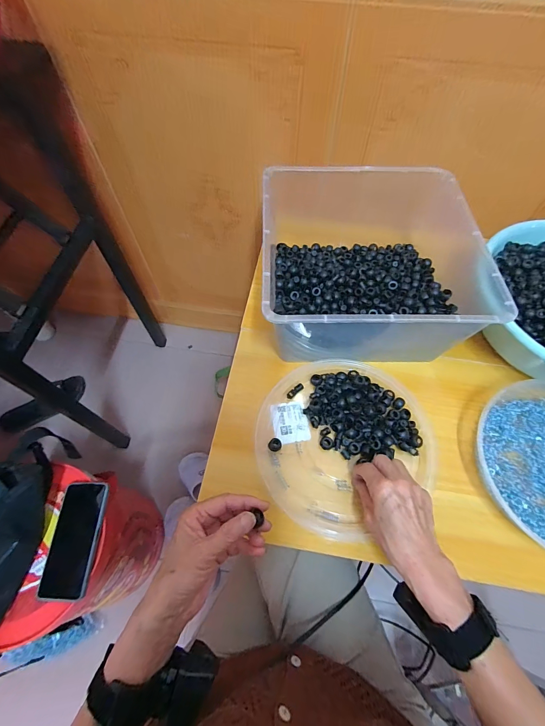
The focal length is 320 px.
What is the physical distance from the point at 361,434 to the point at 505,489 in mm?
188

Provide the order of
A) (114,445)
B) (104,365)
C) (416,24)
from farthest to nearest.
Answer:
(104,365), (114,445), (416,24)

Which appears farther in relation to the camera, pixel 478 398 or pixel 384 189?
pixel 384 189

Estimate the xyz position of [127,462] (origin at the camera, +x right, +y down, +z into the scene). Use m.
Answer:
(-0.413, 0.285, 0.910)

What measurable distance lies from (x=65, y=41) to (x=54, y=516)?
2.429 ft

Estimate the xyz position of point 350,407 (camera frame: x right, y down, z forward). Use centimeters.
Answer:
(10.8, 6.1, 43.9)

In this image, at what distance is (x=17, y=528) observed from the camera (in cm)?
47.9

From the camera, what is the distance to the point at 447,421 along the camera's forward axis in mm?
461

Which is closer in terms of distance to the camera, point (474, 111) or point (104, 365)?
point (474, 111)

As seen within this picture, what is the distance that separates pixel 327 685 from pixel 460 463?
0.980ft

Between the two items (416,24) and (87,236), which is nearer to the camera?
(416,24)

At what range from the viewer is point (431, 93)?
465 mm

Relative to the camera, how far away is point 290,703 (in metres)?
0.298

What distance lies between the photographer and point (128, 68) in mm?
493

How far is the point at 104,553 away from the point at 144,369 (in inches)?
24.54

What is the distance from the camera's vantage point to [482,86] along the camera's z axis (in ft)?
1.483

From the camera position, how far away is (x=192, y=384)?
3.487 ft

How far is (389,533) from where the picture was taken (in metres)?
0.325

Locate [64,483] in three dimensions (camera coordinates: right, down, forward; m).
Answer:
(-0.365, 0.211, 0.559)

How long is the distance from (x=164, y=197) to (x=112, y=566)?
0.760m

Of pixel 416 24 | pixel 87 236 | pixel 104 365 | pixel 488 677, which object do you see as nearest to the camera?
pixel 488 677

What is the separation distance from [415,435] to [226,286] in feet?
2.457

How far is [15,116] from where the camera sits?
1.563 ft
